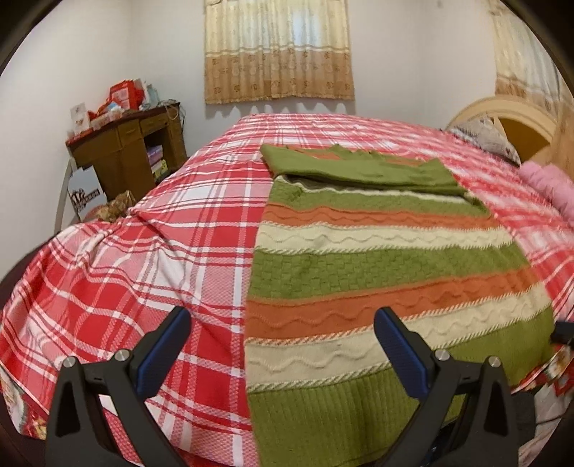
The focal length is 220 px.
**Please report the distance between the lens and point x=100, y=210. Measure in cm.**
116.0 centimeters

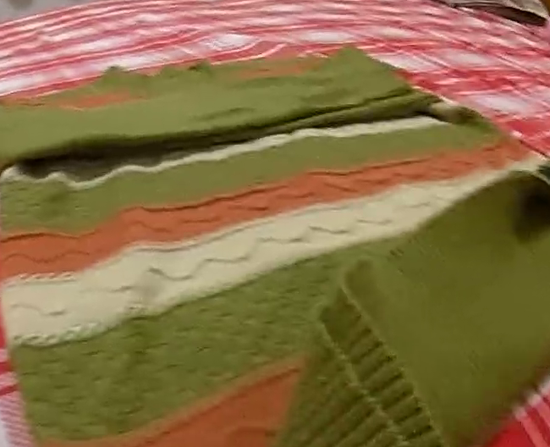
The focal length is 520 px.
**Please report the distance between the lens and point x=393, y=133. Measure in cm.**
40.4 centimeters

